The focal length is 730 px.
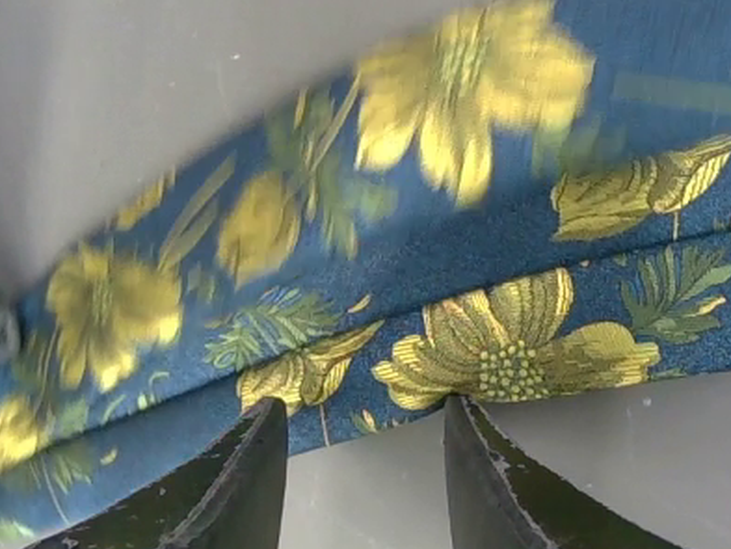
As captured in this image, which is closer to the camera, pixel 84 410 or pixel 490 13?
pixel 490 13

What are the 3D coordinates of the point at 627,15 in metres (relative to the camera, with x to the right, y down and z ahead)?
(0.043, -0.042, 0.120)

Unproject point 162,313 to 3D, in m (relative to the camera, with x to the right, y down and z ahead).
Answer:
(-0.045, 0.009, 0.164)

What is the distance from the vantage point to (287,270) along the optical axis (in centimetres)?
15.0

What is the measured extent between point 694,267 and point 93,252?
0.132 metres

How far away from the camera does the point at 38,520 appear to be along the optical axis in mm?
193

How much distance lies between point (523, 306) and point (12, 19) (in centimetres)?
13.6

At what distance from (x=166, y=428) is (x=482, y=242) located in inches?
3.45

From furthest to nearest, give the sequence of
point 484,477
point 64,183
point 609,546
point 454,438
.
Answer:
point 64,183 → point 454,438 → point 484,477 → point 609,546

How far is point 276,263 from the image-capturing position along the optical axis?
5.96 inches

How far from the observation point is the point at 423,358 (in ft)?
0.463

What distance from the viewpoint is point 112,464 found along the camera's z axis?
0.588 ft

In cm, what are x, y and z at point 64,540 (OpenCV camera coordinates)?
(-3.2, 2.8, 7.7)

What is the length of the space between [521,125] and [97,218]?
0.337 ft

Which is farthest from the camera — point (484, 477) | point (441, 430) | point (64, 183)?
point (64, 183)

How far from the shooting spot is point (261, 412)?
0.129 m

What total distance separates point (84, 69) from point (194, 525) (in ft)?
0.405

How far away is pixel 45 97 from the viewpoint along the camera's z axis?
0.174 m

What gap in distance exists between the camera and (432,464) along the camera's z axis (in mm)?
154

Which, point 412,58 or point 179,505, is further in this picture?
point 412,58

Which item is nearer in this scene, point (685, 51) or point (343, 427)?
point (685, 51)

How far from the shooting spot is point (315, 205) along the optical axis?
147 mm
